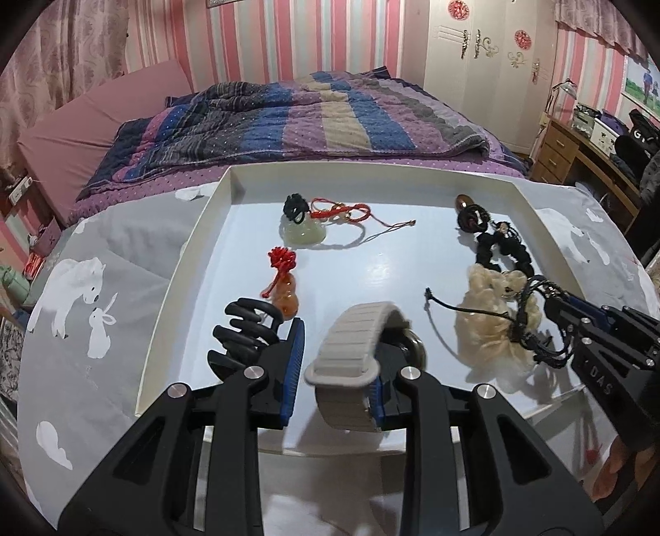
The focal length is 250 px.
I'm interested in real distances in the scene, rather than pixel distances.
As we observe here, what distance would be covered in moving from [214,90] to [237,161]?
0.92m

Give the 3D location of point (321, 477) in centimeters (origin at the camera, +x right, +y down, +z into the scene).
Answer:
(-0.5, 11.9, 10.4)

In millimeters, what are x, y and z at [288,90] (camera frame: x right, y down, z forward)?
(-242, -1031, 1257)

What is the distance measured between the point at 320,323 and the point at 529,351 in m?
0.15

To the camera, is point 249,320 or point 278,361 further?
point 249,320

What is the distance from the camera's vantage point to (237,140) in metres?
0.87

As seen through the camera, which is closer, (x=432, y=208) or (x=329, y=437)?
(x=329, y=437)

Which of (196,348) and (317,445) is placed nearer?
(317,445)

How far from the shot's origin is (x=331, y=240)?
0.21 metres

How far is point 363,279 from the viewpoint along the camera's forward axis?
0.19m

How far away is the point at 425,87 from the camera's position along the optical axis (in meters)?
1.68

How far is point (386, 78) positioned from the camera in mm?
2030

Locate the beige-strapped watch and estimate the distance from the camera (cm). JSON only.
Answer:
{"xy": [354, 342], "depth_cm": 9.0}

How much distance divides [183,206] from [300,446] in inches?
10.18

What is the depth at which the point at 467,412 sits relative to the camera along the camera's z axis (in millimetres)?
60

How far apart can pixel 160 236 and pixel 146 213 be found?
0.210 feet

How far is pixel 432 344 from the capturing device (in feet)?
0.51

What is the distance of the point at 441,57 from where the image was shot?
4.746 ft
